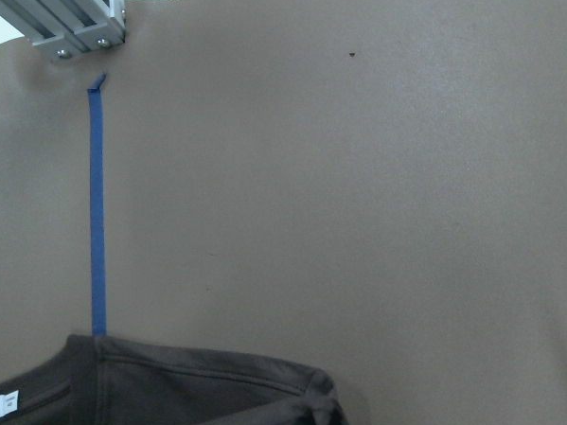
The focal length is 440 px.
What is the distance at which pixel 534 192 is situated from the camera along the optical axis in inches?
9.66

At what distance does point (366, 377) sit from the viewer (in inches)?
9.44

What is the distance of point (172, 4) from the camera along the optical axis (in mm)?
322

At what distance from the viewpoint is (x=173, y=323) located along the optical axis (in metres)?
0.268

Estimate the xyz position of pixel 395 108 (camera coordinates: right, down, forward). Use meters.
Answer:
(0.070, -0.065, 0.273)

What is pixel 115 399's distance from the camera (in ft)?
0.865

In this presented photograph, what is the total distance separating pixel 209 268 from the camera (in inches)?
10.71

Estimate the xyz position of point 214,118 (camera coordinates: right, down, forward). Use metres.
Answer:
(-0.047, -0.064, 0.296)

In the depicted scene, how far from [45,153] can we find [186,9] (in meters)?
0.147

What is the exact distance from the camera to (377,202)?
0.857 ft

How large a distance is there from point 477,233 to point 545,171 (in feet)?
0.171

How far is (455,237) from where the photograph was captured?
0.814 feet

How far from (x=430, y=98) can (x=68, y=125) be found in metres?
0.252

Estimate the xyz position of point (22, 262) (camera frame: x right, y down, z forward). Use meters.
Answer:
(-0.179, 0.034, 0.300)

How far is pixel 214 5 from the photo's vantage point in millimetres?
318

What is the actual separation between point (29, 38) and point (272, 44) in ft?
0.558

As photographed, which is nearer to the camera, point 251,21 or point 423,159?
point 423,159

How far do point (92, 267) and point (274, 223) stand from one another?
0.412ft

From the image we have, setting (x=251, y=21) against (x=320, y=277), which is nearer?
(x=320, y=277)

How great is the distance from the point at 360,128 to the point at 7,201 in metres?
0.254

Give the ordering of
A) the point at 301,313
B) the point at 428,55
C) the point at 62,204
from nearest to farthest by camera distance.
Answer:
the point at 301,313, the point at 428,55, the point at 62,204

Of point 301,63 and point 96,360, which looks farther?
point 301,63

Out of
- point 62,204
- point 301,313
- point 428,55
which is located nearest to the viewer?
point 301,313
